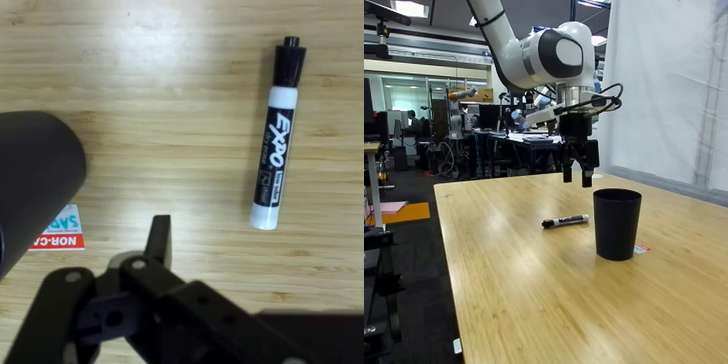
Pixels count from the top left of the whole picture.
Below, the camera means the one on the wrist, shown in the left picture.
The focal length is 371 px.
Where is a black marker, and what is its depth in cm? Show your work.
Pixel: (276, 151)
Edges: (262, 229), (292, 36)
Apparent size = sqrt((292 - 262)^2 + (229 - 36)^2) = 195 px
True size: about 12.4 cm
Depth = focal length * true size / apparent size = 371 * 12.4 / 195 = 23.6 cm
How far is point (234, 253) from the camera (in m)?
0.283
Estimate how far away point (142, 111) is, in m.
0.251
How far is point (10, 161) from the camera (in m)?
0.174
